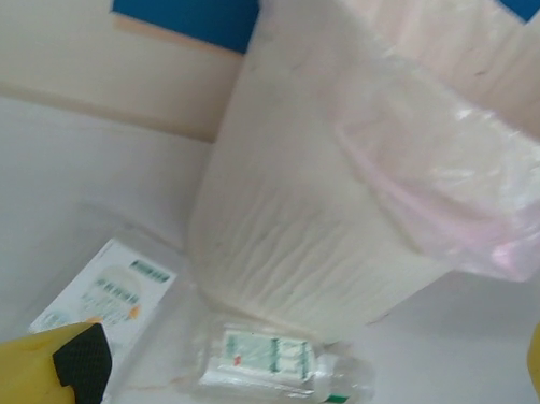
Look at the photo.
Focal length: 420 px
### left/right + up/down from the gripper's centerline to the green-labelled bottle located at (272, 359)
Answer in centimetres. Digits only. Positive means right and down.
-3.2, +18.7

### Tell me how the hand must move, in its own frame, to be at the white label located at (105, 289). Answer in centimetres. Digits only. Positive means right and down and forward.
-15.2, +12.9, +17.3

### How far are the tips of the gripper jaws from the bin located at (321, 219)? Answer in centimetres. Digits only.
16.4

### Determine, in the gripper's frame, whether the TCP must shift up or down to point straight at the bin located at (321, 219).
down

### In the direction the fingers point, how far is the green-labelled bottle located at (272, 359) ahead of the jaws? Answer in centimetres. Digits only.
16.4

